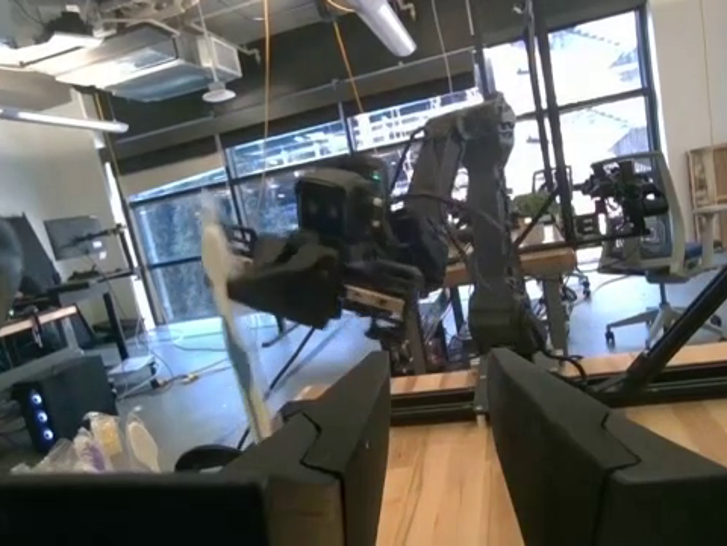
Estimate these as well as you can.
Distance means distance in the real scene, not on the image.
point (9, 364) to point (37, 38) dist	2160mm
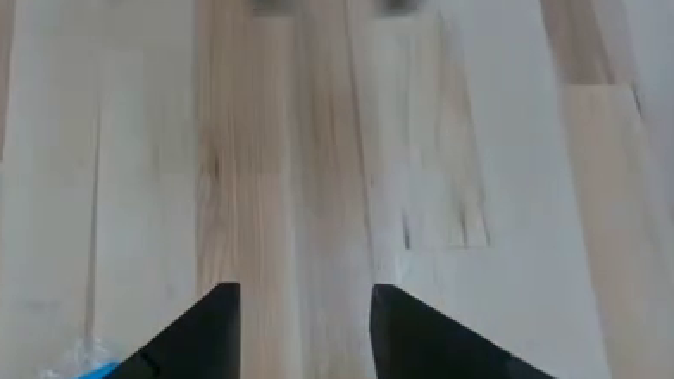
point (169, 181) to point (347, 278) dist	90mm
